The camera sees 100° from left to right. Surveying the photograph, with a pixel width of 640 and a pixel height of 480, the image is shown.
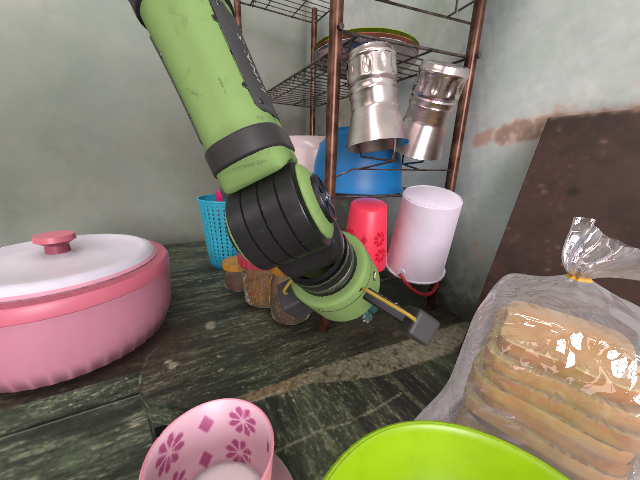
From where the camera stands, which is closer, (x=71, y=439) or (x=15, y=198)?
(x=71, y=439)

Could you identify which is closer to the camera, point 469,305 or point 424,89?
point 424,89

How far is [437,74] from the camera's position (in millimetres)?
295

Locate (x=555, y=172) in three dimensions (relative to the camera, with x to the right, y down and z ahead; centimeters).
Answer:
(26.3, -7.5, 30.2)

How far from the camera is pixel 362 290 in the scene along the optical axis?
24.8 centimetres

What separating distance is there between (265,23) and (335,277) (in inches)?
33.26

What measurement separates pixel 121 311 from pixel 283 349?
0.203 meters

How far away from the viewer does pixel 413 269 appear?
35.2 centimetres

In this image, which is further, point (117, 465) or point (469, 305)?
point (469, 305)

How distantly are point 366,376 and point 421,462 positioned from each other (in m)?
0.139

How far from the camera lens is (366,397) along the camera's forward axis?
11.85 inches

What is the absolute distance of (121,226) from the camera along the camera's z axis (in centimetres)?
72.5

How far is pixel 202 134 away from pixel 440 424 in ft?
0.832

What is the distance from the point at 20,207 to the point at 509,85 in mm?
986

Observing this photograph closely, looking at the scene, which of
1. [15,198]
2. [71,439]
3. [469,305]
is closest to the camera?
[71,439]

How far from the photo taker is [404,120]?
0.346m

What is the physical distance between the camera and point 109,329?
1.030ft

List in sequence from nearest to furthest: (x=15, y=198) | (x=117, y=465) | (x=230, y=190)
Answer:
(x=230, y=190), (x=117, y=465), (x=15, y=198)

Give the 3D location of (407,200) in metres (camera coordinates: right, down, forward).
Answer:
(0.105, -0.048, 0.327)

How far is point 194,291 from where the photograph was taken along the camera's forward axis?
523 millimetres

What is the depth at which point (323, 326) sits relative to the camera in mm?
409

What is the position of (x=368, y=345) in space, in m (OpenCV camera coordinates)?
(0.069, 0.150, 0.385)

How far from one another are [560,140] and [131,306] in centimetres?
53.6
